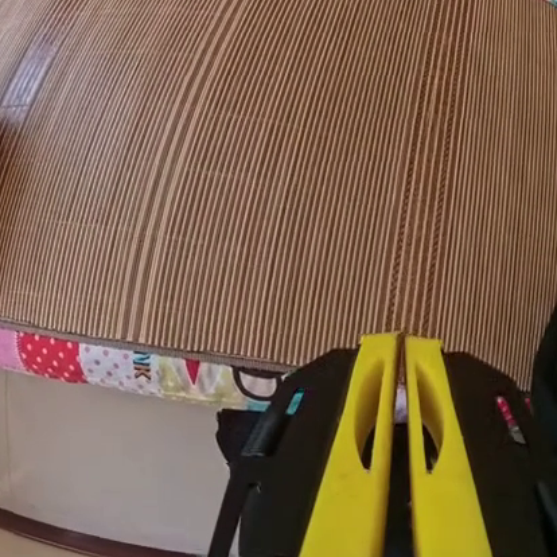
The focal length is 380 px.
How far from the surface at 264,248 is the surface at 382,55?
a) 6.5 in
b) 12.2 in
c) 22.8 in
d) 3.5 in
Answer:
b
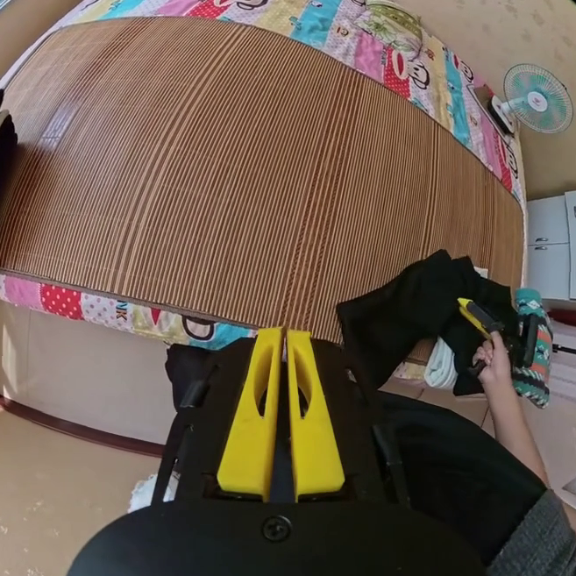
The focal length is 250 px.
How far from the surface at 238,211 is the surface at 81,311?
a) 6.2 in
b) 12.8 in
c) 26.5 in
Answer:
b
